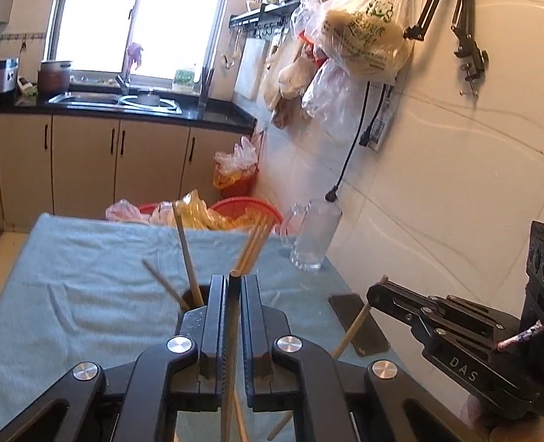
| excess range of point 14,248 relative to the dark phone at 372,339 | 0.698 meters |
| excess range of point 66,230 relative to the blue towel at 78,272 | 0.081 meters |
| excess range of the red basket at 252,210 relative to point 314,359 | 1.102 meters |
| excess range of point 119,170 relative to point 112,337 | 1.052 meters |
| excess range of point 225,43 relative to point 298,90 | 0.718 meters |
| the red basket at 252,210 distance from the blue towel at 78,272 | 0.773 meters |
| est. distance the dark phone at 372,339 to point 112,337 | 0.460 meters |
